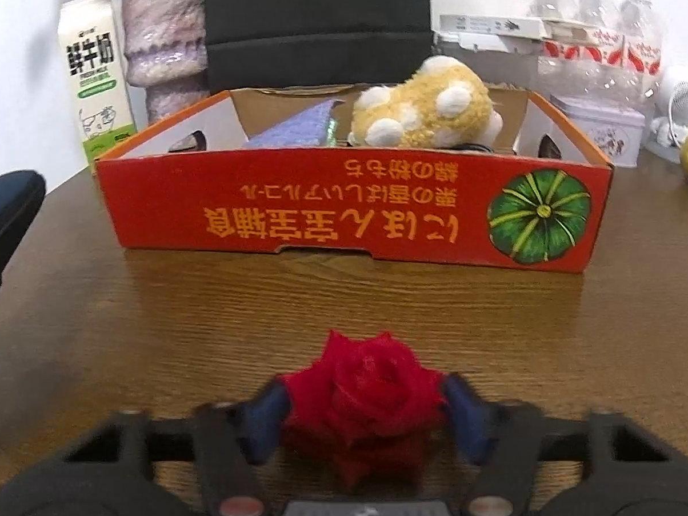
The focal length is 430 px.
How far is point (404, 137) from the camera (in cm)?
27.4
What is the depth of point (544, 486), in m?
0.122
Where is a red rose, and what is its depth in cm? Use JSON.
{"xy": [365, 408], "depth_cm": 11.8}
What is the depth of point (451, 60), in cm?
26.2
